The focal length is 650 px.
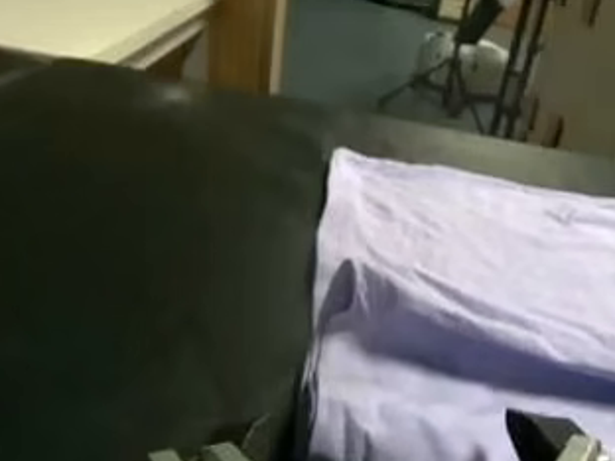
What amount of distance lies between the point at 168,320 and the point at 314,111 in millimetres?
320

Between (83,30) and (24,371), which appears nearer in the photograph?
(24,371)

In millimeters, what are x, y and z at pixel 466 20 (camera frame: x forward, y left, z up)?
(3832, -943, 1234)

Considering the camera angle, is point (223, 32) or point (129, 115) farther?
point (223, 32)

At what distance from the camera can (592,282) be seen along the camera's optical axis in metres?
0.37

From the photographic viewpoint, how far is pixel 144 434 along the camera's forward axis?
234 millimetres

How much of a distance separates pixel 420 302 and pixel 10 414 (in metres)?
0.17

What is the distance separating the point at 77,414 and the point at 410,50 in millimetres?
4681

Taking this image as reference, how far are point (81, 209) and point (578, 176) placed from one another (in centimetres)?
38.3

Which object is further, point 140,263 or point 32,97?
point 32,97

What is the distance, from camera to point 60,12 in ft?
2.58

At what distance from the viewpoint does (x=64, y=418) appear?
0.24m

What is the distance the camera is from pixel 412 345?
0.927 feet

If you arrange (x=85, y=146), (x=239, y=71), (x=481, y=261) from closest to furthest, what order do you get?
(x=481, y=261) < (x=85, y=146) < (x=239, y=71)

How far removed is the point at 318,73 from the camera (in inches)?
147.96

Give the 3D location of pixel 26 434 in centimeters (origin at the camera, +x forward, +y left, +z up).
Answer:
(22.8, 9.6, -7.1)

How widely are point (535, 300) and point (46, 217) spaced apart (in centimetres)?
26.7

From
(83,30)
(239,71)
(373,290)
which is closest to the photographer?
(373,290)

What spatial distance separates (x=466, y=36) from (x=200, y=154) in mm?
3699

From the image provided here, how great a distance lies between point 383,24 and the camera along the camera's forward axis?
5257 millimetres

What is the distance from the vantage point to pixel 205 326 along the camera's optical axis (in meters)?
0.29

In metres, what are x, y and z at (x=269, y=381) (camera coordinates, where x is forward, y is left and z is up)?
(0.267, 0.015, -0.062)

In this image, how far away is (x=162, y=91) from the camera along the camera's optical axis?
0.57 meters
